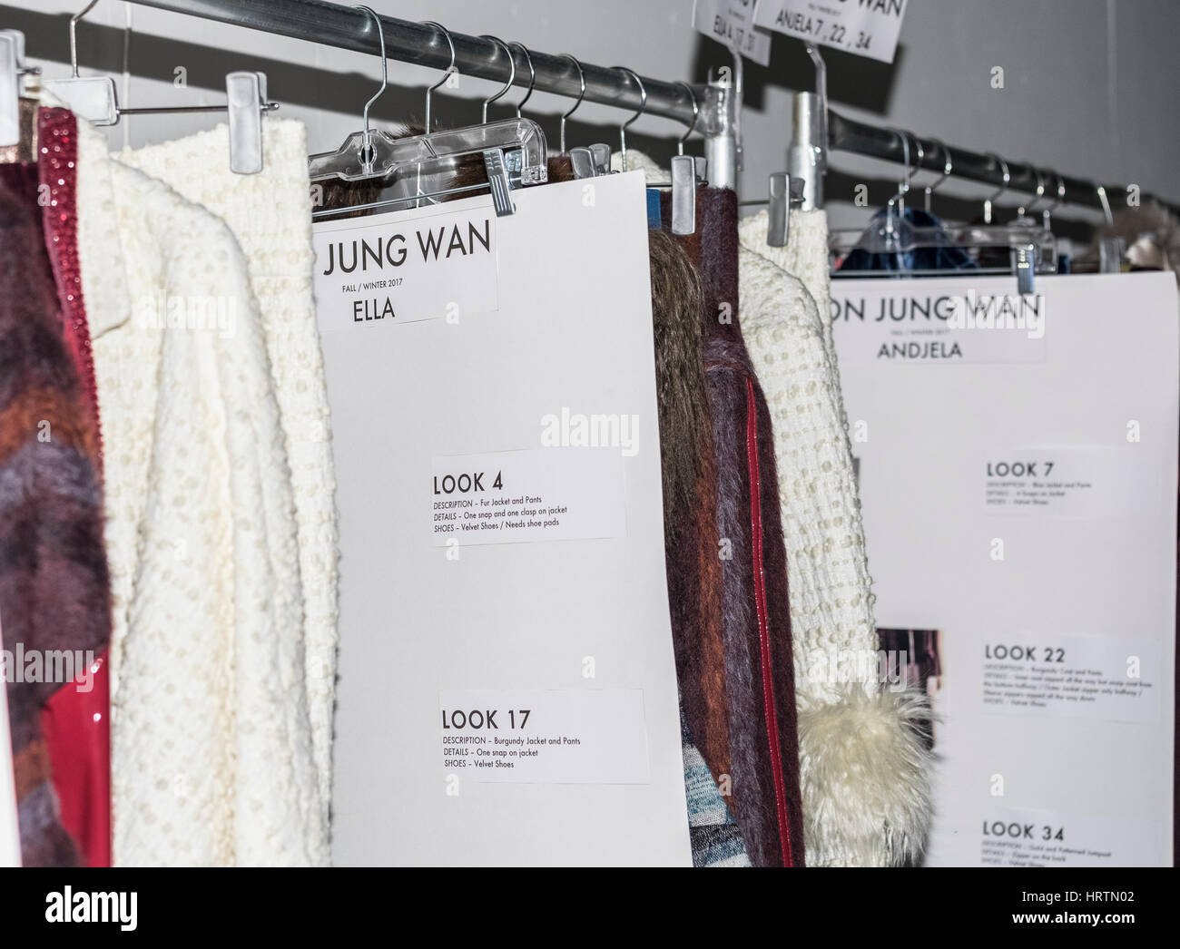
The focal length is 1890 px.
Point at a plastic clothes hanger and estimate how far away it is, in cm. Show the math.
Location: (436, 156)
Endpoints: (313, 156), (544, 158)
Apparent size = √((544 - 313)² + (158 - 156)²) = 231 px
True size ≈ 16.8 cm
Distance from the camera = focal length · true size / apparent size = 1890 · 16.8 / 231 = 137.5 cm
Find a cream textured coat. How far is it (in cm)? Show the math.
Location: (196, 540)
Endpoints: (95, 133), (231, 858)
Apparent size = √((231 - 95)² + (858 - 133)²) = 738 px
True size ≈ 44.3 cm
Distance from the camera = focal length · true size / apparent size = 1890 · 44.3 / 738 = 113.5 cm
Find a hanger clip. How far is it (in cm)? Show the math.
Location: (246, 119)
Endpoints: (244, 173), (246, 72)
Apparent size = √((246 - 244)² + (173 - 72)²) = 101 px
True size ≈ 6.5 cm
Distance from the camera = focal length · true size / apparent size = 1890 · 6.5 / 101 = 121.6 cm
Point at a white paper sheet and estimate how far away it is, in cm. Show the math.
Location: (519, 582)
Endpoints: (496, 861), (519, 191)
Apparent size = √((519 - 496)² + (861 - 191)²) = 670 px
True size ≈ 47.2 cm
Distance from the camera = focal length · true size / apparent size = 1890 · 47.2 / 670 = 133.1 cm
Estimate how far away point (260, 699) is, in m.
1.119
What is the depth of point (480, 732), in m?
1.344
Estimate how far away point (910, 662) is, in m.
1.871
